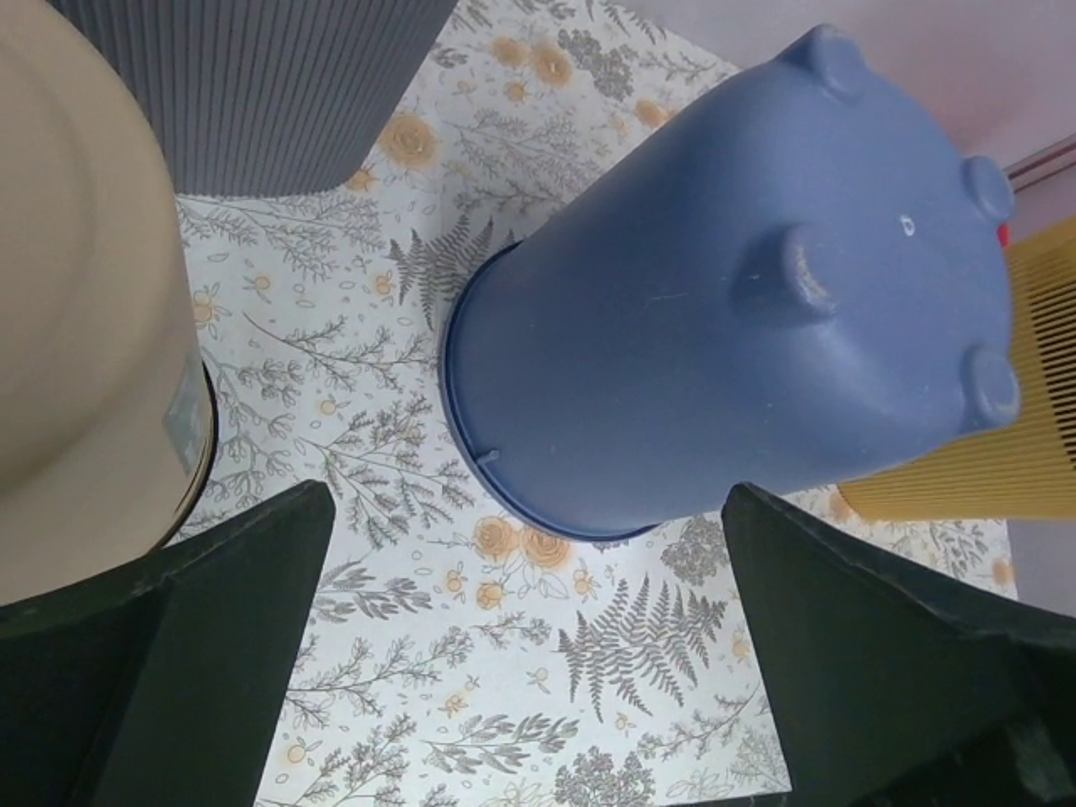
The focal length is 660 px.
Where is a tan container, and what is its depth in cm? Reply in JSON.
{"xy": [106, 412], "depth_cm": 15.1}
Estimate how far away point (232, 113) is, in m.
0.332
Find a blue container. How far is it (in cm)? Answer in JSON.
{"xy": [770, 306], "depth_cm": 24.2}
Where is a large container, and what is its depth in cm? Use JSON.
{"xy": [266, 96], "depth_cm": 32.3}
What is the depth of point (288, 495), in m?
0.133
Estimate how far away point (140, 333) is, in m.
0.152
